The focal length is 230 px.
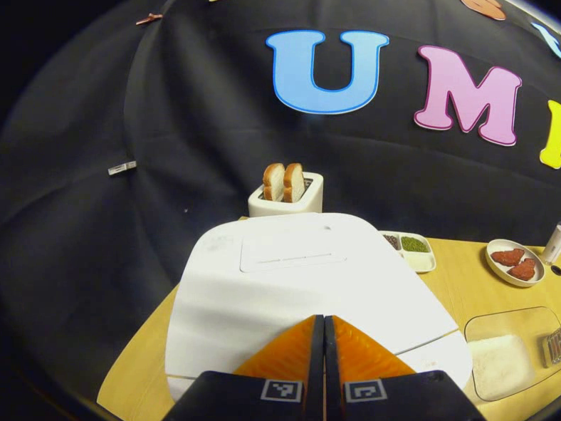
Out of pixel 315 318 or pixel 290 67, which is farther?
pixel 290 67

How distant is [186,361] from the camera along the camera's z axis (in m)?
0.124

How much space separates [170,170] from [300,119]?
459 millimetres

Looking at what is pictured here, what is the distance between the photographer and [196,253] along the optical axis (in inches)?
9.81

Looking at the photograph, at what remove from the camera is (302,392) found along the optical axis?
0.058 meters

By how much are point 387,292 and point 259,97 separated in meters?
0.631

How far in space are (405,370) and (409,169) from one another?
23.83 inches

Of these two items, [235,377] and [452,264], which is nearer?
[235,377]

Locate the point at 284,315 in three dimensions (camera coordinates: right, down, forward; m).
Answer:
(0.000, 0.095, 0.165)

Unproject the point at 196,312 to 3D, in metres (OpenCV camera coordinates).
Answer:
(-0.077, 0.098, 0.171)

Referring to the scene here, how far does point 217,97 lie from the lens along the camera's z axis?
59.7 cm

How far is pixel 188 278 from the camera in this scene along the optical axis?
0.209m

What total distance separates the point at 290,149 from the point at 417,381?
630mm

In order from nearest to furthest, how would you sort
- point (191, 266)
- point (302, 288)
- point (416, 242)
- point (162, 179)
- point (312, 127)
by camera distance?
point (302, 288), point (191, 266), point (416, 242), point (312, 127), point (162, 179)

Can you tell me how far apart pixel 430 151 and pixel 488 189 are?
25.2 centimetres

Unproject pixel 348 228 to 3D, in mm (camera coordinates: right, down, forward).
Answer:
(89, 26, 288)

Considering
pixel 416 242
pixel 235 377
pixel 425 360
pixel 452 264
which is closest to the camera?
pixel 235 377

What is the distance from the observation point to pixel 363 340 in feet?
0.328

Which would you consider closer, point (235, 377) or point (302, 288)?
point (235, 377)

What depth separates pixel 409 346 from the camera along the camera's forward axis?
115 millimetres

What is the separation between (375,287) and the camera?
0.607 ft

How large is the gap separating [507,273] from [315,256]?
0.540 meters

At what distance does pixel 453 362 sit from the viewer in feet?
0.290
